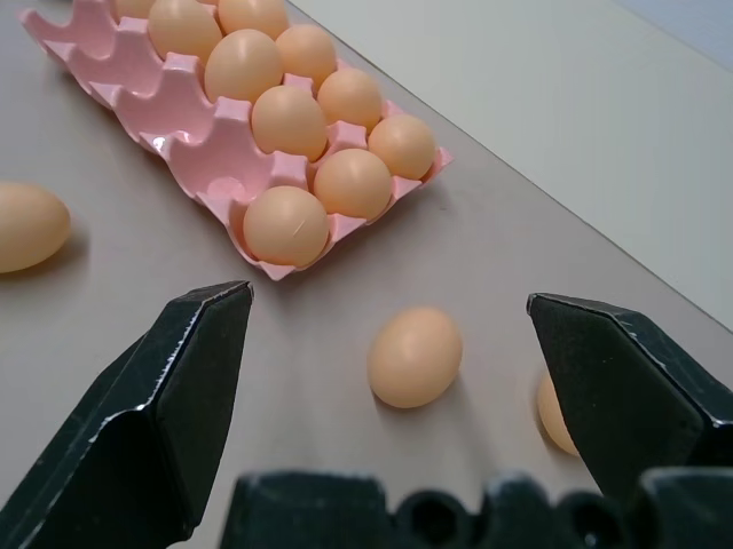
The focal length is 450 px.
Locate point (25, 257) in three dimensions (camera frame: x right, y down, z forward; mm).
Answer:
(-136, -6, 181)

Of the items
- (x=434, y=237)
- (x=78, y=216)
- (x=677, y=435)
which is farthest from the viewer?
(x=434, y=237)

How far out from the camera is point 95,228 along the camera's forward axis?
0.22 meters

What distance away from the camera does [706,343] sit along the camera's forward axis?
0.854 feet

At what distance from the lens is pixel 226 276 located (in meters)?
0.22

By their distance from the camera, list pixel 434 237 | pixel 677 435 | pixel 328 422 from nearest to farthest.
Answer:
pixel 677 435
pixel 328 422
pixel 434 237

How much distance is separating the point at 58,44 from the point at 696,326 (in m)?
0.40

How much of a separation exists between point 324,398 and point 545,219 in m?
0.19

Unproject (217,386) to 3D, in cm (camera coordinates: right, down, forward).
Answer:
(-2.4, 1.9, 7.6)

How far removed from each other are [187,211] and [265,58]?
3.63 inches

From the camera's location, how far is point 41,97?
259mm

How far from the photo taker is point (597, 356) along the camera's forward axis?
77 millimetres

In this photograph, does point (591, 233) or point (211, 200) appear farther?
point (591, 233)

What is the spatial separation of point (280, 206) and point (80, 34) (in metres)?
0.20

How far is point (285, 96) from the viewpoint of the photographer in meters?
0.23

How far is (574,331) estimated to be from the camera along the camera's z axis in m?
0.09

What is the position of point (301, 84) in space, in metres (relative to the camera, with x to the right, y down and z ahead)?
(-0.034, -0.109, 0.259)

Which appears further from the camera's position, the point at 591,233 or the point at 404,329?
the point at 591,233

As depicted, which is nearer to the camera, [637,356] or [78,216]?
[637,356]

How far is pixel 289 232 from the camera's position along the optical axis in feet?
0.63

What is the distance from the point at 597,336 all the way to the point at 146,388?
0.07 m

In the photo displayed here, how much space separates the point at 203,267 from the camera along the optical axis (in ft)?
0.71

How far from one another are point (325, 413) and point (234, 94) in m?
0.17
